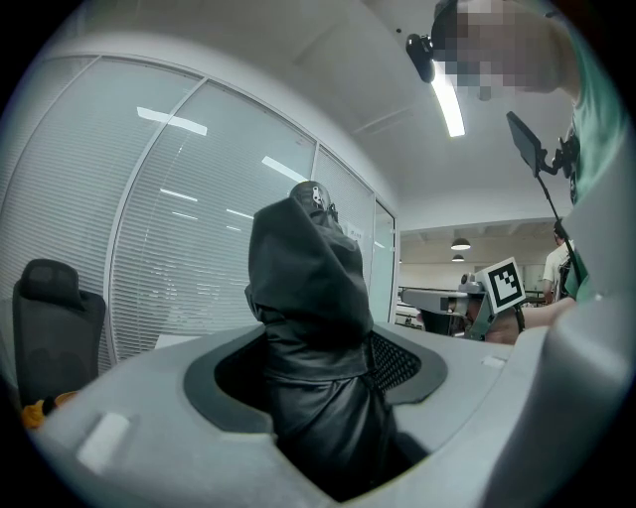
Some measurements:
Q1. Please compute the straight-line distance between point (343,213) and point (376,290).
A) 0.62 metres
B) 5.11 metres
C) 2.52 metres
D) 1.25 metres
A1. D

Q2. Is distance camera to point (260,173) smaller than 2 metres?
A) No
B) Yes
A2. B

Q3. Of point (414,302) and point (343,213), which one is farther from the camera?
A) point (343,213)
B) point (414,302)
A3. A

Q4. How far is point (414,302) from point (413,192)?
A) 6.73 metres
B) 3.42 metres
C) 13.26 metres
A4. B

Q5. how far is it point (430,248) to point (222,146)
A) 22.95 metres
B) 12.18 metres
C) 6.47 metres
D) 3.43 metres
A5. C

